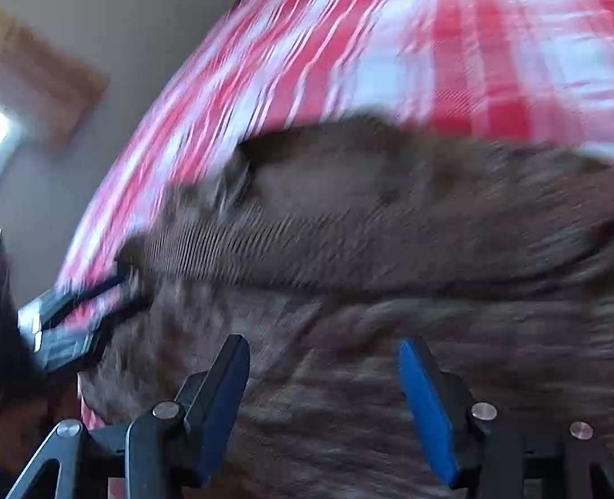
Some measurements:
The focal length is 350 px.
Which of these is closer to the viewer: pixel (327, 398) or pixel (245, 222)?
Answer:
Pixel (327, 398)
Distance from camera: which is greater, pixel (274, 222) or pixel (394, 357)?
Answer:
Pixel (274, 222)
What's the 3D distance pixel (468, 35) to pixel (394, 357)?
Answer:
25.0 cm
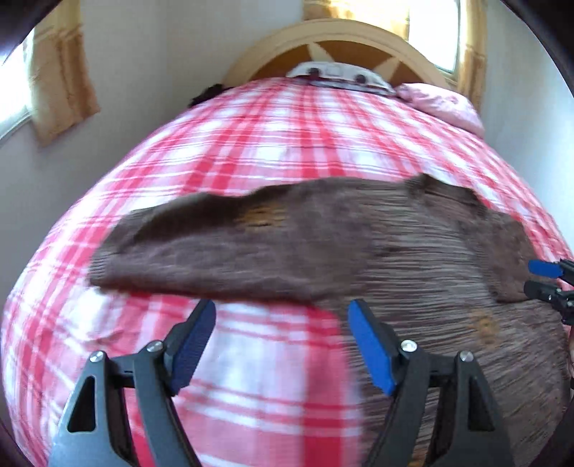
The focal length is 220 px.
Which of these is closer to the viewer: pixel (399, 188) or pixel (343, 158)?
Answer:
Pixel (399, 188)
Distance from camera: which is greater, pixel (424, 281) or pixel (398, 100)?
Answer:
Pixel (398, 100)
What's the 3D distance pixel (398, 100) to pixel (197, 107)?
Answer:
108.0 cm
